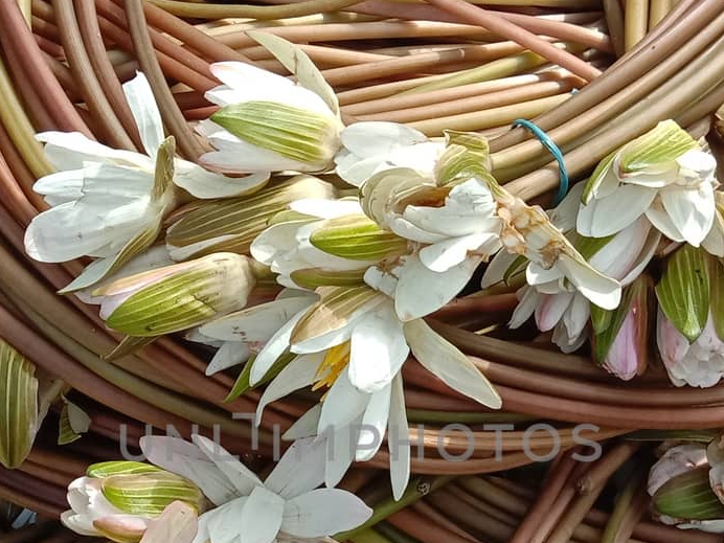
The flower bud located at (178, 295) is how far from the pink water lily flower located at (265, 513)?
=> 9.2 centimeters
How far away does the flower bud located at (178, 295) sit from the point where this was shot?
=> 61.4 centimeters
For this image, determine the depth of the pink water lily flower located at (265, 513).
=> 64.6 centimeters
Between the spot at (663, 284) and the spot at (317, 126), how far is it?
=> 14.5 centimeters
